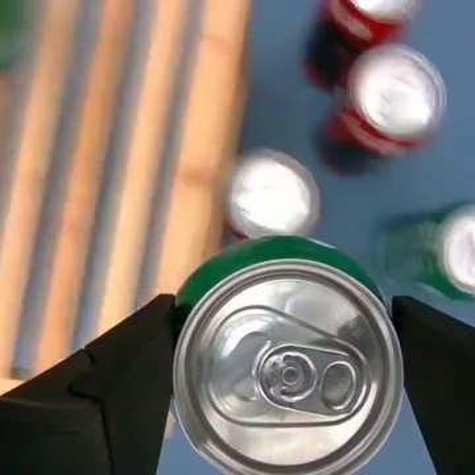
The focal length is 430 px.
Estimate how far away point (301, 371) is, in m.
0.095
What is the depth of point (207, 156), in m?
0.211
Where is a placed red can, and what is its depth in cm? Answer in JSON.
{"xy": [384, 119], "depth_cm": 26.6}
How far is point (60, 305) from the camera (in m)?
0.209
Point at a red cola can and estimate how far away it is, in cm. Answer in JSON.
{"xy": [358, 24], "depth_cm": 27.5}
